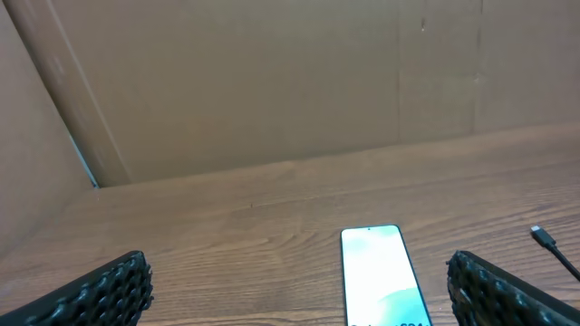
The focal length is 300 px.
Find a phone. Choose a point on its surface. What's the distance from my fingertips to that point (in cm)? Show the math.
Where the fingertips would meet: pixel (287, 267), depth ≈ 9.5 cm
Phone: pixel (383, 297), depth ≈ 28.9 cm
Forward = object depth − fingertip depth = 28.9 − 9.5 = 19.4 cm
Right of the fingertips ≈ 9.3 cm
Down from the fingertips ≈ 9.9 cm
Distance = √(forward² + right² + down²) = √(19.4² + 9.3² + 9.9²) = 23.7 cm
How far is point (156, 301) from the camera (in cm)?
34.9
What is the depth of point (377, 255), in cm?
33.9
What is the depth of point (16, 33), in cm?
59.6
